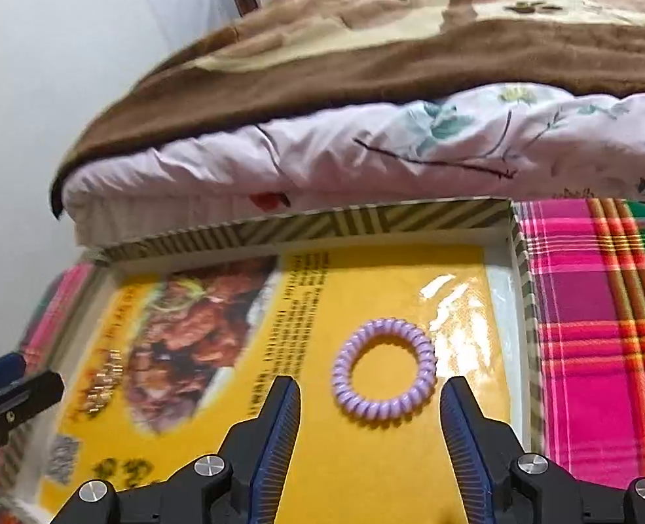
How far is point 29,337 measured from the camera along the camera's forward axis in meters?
0.347

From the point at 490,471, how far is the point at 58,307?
0.426 m

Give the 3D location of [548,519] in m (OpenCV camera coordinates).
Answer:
(0.040, 0.046, 0.053)

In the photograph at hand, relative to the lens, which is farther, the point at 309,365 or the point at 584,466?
the point at 309,365

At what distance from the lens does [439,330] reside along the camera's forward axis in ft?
0.642

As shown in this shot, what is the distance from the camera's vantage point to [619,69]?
0.426 meters

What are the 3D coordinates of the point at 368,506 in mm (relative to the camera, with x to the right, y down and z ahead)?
(18, 104, 148)

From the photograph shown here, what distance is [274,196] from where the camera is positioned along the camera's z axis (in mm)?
574

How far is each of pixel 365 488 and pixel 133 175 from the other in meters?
0.634

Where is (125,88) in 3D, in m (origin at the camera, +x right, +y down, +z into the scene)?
(-0.877, -0.763, 1.501)

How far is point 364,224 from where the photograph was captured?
9.31 inches

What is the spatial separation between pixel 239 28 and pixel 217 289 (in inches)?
35.66

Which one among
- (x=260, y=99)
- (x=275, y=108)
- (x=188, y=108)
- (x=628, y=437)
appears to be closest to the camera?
(x=628, y=437)

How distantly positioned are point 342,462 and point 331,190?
0.396 meters

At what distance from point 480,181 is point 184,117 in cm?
50.8

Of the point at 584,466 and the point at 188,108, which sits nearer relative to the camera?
the point at 584,466

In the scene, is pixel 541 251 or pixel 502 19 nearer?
pixel 541 251

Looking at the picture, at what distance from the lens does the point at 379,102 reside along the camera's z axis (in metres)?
0.513

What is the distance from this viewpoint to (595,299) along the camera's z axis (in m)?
0.175

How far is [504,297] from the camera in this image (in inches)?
7.70

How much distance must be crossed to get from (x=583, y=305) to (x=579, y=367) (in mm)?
37

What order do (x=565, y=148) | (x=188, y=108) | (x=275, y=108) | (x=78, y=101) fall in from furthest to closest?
(x=78, y=101), (x=188, y=108), (x=275, y=108), (x=565, y=148)

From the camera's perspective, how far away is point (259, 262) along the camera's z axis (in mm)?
277
